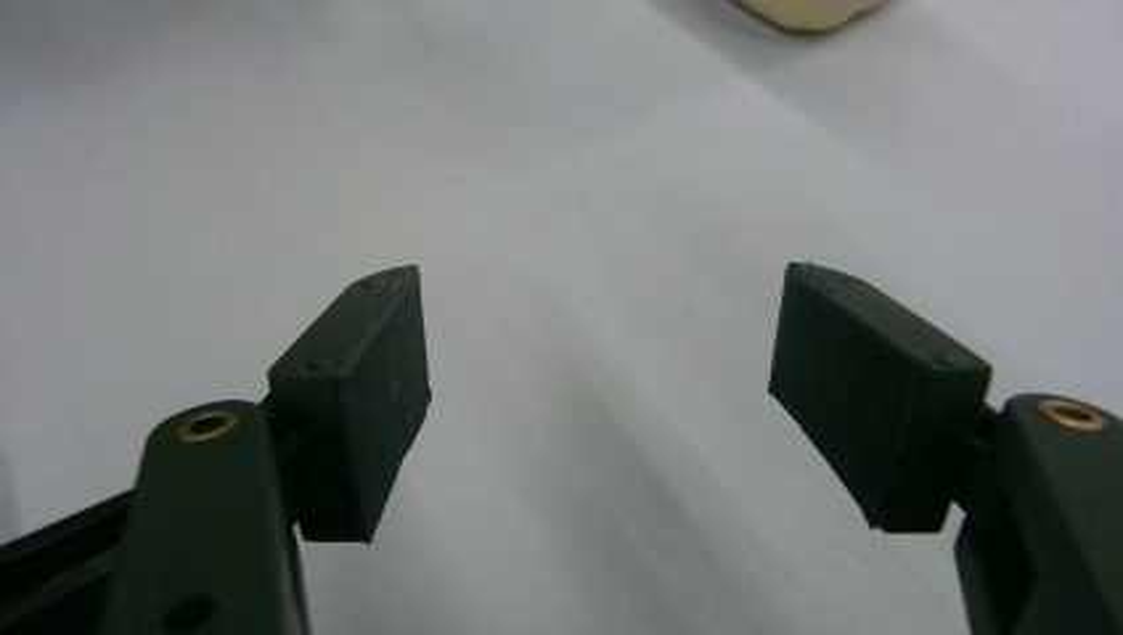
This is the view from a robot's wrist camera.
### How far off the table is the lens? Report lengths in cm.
14.6

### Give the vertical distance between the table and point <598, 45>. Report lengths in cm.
0.0

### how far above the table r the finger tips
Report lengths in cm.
4.6

